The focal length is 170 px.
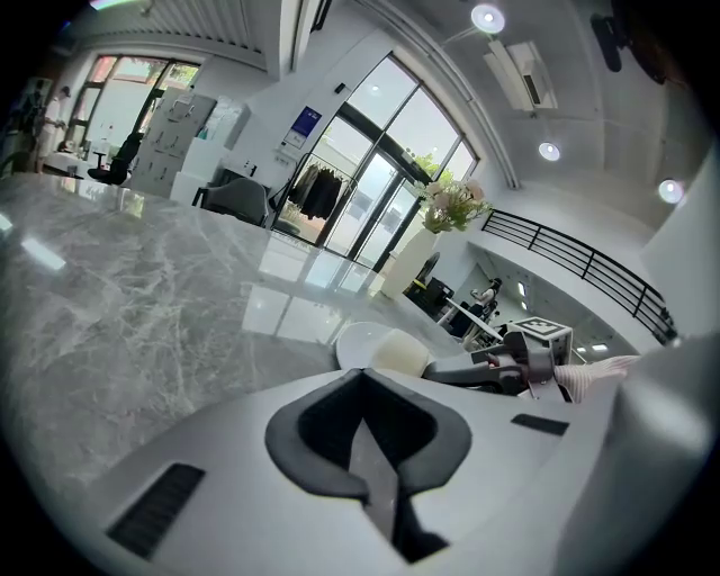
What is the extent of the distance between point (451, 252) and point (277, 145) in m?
4.610

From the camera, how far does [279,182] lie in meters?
2.308

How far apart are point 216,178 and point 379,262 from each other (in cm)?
351.0

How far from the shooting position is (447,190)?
36.0 centimetres

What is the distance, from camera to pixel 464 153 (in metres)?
3.312

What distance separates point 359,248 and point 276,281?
3.588 m

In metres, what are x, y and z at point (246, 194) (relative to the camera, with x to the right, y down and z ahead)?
(-0.843, -0.710, 1.061)

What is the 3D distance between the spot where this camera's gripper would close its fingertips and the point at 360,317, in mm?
186

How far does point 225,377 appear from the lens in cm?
9.6

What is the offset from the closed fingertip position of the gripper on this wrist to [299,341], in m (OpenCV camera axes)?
(-0.070, 0.004, 0.062)

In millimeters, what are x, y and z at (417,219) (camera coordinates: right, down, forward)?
(1436, -1643, 3843)

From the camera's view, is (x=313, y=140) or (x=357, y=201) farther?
(x=357, y=201)

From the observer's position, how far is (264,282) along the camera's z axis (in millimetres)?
227

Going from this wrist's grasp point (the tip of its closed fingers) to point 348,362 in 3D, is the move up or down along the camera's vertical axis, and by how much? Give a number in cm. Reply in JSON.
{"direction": "down", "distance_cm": 2.7}

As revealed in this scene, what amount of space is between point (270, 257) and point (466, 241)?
209.73 inches

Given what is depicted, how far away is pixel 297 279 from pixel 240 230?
207mm

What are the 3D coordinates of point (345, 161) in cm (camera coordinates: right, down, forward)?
(-23.2, -234.1, 273.1)

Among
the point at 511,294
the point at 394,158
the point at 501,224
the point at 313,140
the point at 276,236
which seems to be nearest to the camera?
the point at 276,236

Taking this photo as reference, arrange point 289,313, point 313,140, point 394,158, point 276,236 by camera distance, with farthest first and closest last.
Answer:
point 394,158 > point 313,140 > point 276,236 > point 289,313

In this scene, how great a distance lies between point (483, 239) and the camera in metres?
4.048

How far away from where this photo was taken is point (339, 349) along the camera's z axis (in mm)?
183

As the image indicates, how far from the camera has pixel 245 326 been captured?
0.479 feet

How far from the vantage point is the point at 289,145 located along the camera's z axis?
6.807 feet

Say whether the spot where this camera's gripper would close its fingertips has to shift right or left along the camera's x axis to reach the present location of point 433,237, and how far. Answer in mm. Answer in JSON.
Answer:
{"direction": "right", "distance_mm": 195}

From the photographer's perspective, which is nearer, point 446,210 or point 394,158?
point 446,210

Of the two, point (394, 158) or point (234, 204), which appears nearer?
point (234, 204)

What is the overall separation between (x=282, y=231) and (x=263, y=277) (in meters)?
3.222
